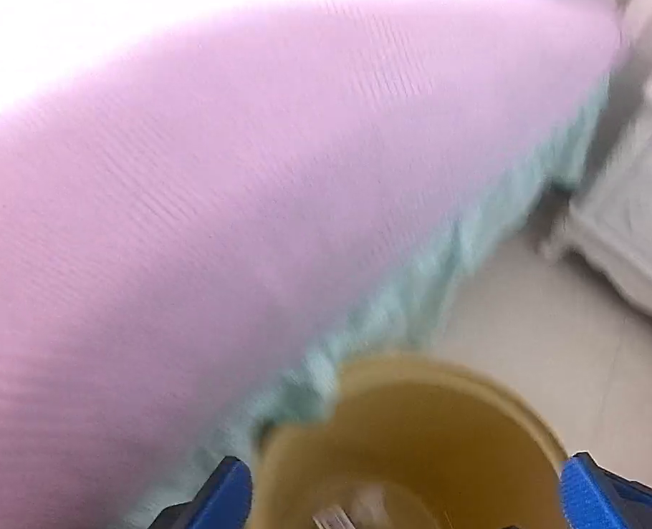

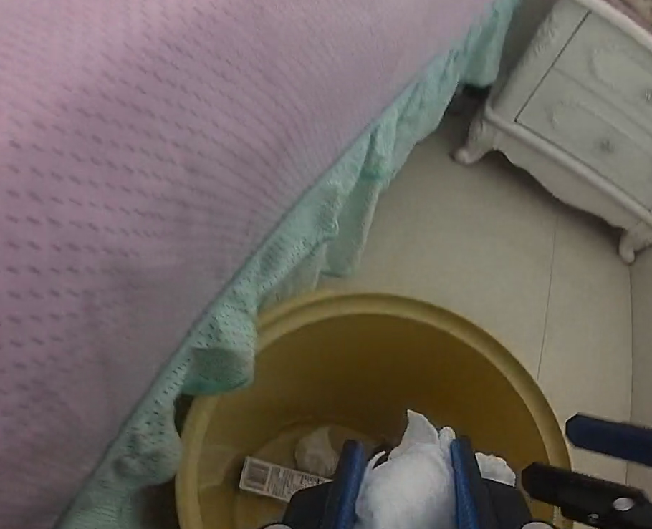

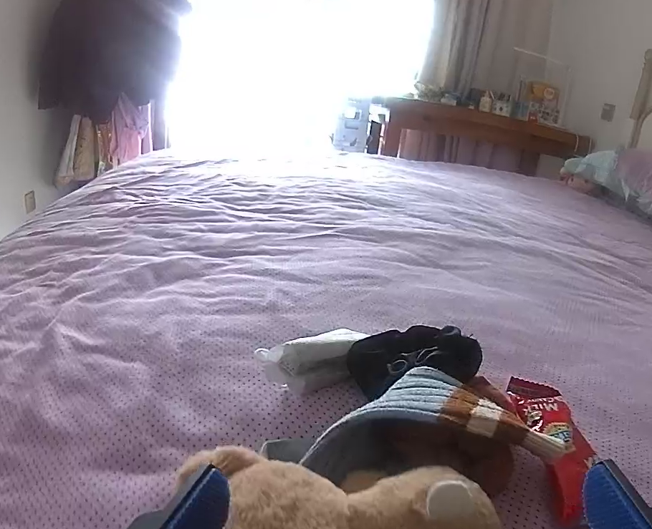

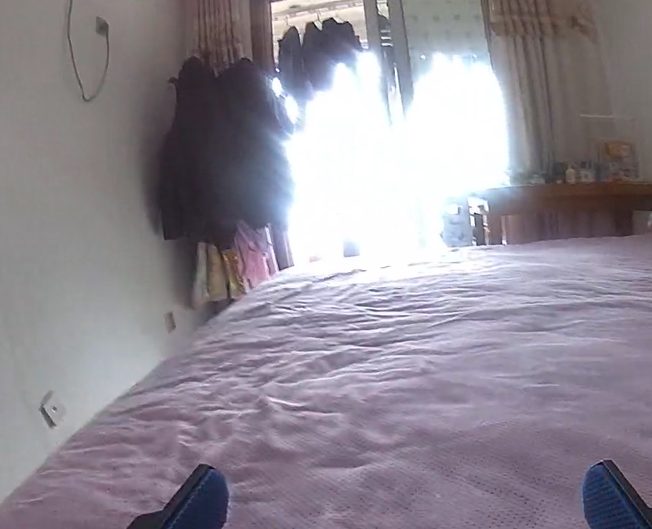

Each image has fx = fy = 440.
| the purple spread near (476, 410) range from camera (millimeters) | 387 |
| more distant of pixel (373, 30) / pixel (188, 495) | pixel (373, 30) |
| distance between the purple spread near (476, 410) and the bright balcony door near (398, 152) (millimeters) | 2460 |
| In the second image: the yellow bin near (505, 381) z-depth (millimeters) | 328 |
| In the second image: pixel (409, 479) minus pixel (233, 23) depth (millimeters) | -21 |
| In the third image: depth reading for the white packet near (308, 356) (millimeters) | 262 |
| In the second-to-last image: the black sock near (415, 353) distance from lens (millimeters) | 249 |
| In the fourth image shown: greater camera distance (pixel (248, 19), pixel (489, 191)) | pixel (248, 19) |
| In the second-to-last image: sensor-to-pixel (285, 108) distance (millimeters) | 2487 |
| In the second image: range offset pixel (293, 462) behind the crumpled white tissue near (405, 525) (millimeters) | 389 |
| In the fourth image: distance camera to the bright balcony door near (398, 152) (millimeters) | 2679 |
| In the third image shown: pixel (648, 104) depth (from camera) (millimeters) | 1490 |
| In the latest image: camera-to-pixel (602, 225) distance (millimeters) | 2269 |
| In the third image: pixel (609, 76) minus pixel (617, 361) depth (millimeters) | 1419 |
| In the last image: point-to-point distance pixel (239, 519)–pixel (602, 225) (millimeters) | 2653 |
